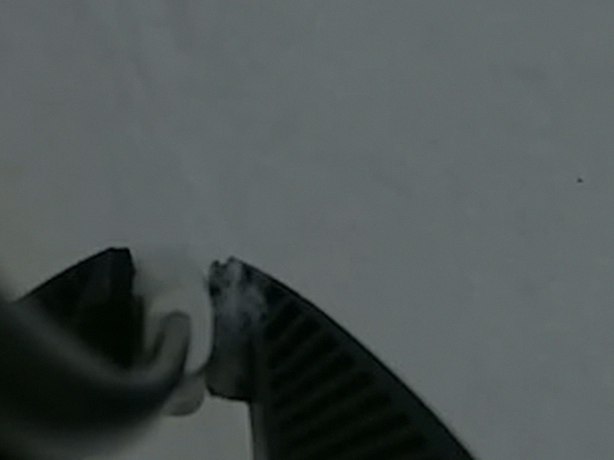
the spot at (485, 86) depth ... 23 centimetres
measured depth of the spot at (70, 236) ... 20 centimetres
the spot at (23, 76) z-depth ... 21 centimetres
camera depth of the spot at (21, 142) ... 21 centimetres
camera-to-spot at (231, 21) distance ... 22 centimetres
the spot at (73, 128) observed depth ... 21 centimetres
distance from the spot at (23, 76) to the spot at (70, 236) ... 4 centimetres
